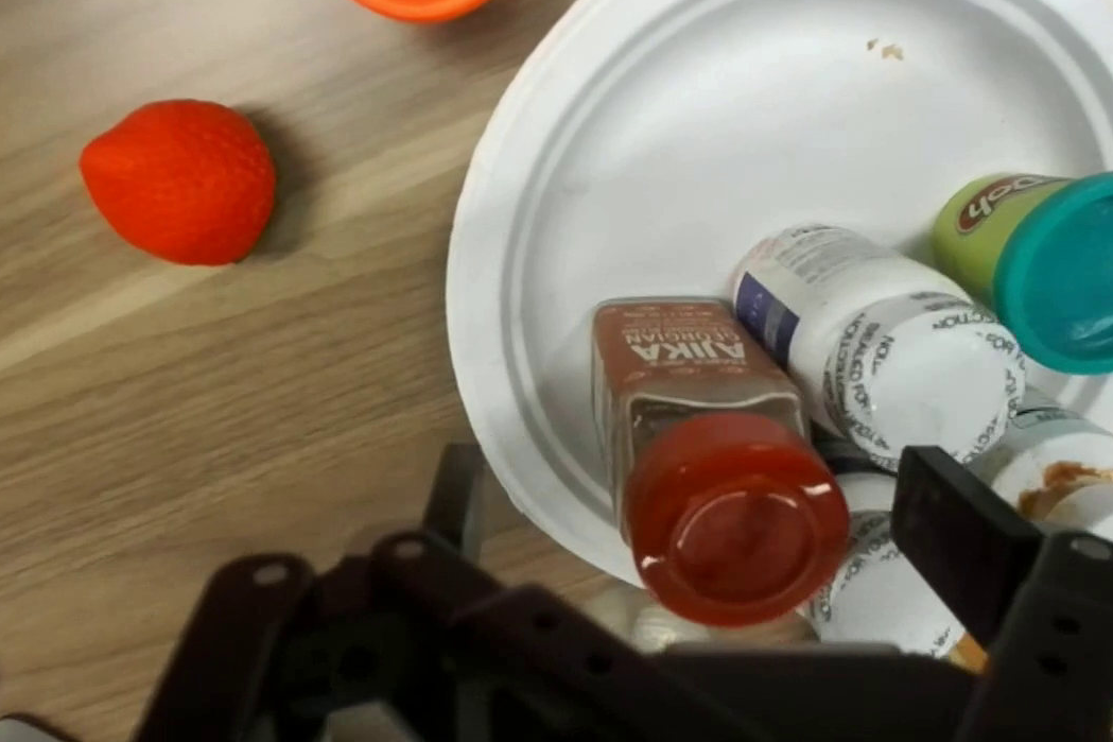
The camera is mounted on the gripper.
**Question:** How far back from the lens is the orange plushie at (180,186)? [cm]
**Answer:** Around 19 centimeters.

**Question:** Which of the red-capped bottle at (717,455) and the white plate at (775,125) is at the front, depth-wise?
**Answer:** It's the red-capped bottle.

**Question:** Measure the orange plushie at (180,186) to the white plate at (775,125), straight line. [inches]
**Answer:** Around 6 inches, point to point.

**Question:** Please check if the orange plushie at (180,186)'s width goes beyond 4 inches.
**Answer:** No.

